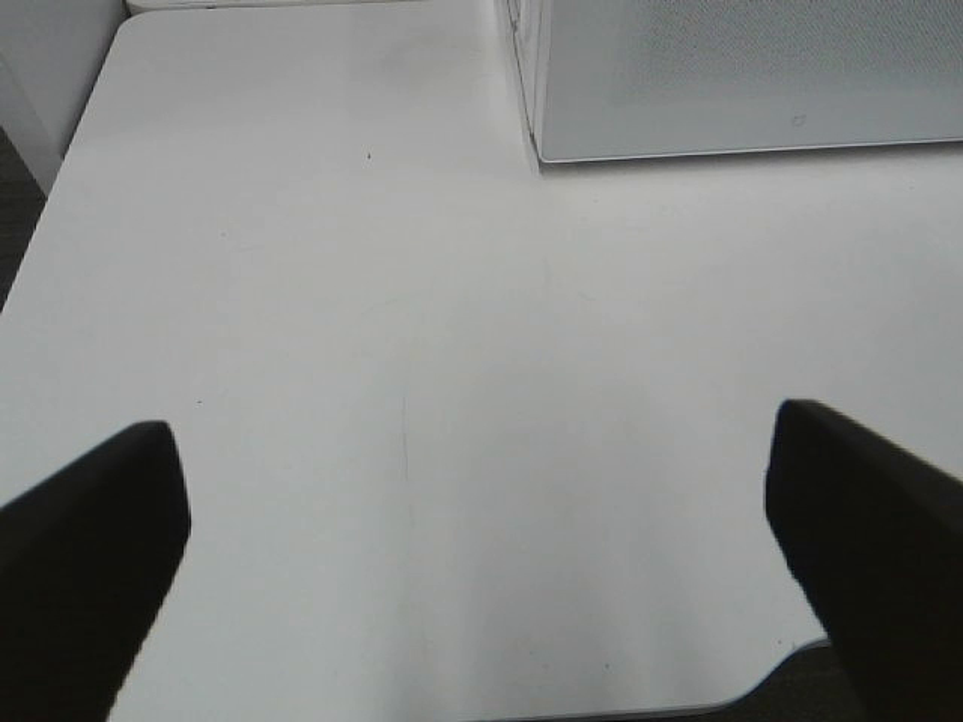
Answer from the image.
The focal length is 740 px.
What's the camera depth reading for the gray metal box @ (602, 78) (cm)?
Depth: 47.3 centimetres.
